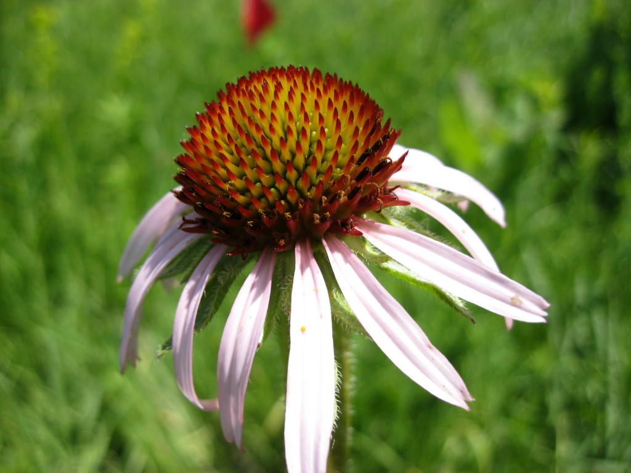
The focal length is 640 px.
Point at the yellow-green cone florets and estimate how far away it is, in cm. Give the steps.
Location: (286, 159)
Opposite edges: (177, 191), (396, 131)
Apparent size = sqrt((396 - 177)^2 + (191 - 131)^2) = 227 px
True size: about 3.0 cm
Depth = focal length * true size / apparent size = 640 * 3.0 / 227 = 8.5 cm
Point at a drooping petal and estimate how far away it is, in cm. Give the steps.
Location: (241, 345)
Opposite edges: (227, 440), (268, 246)
Apparent size = sqrt((268 - 227)^2 + (440 - 246)^2) = 198 px
True size: about 2.3 cm
Depth = focal length * true size / apparent size = 640 * 2.3 / 198 = 7.4 cm
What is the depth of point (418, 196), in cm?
8.8
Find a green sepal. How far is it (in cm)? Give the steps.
Location: (217, 291)
Opposite edges: (159, 357), (247, 258)
Apparent size = sqrt((247 - 159)^2 + (357 - 258)^2) = 132 px
True size: about 1.7 cm
Depth = focal length * true size / apparent size = 640 * 1.7 / 132 = 8.2 cm
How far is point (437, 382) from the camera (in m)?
0.069
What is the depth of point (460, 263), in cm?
7.5
